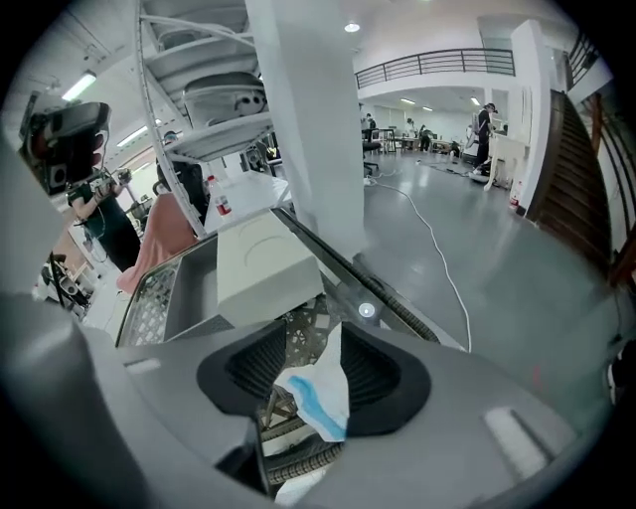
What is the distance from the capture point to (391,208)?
1195 mm

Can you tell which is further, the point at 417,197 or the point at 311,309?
the point at 417,197

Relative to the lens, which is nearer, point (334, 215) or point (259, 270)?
point (259, 270)

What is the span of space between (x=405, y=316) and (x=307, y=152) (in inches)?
18.88

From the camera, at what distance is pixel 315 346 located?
191 mm

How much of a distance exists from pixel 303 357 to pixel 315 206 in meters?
0.460

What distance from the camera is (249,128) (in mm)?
629

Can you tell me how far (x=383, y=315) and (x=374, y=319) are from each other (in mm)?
15

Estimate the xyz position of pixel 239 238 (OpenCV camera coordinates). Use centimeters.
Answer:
(-15.9, -2.6, 28.5)

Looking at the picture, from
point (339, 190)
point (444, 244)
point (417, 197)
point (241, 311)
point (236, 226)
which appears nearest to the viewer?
point (241, 311)

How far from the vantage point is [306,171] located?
1.459ft

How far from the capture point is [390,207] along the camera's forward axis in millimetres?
1213

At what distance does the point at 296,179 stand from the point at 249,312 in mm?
490

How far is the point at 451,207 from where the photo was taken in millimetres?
1091

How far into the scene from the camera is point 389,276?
0.684m

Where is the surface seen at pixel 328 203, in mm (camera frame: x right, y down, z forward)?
(40, -177, 541)

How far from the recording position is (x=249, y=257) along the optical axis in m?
0.230

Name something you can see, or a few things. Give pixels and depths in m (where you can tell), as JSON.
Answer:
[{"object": "pale box", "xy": [264, 259], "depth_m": 0.221}, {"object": "white pillar", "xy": [309, 110]}, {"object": "shelf rack", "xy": [221, 139]}]
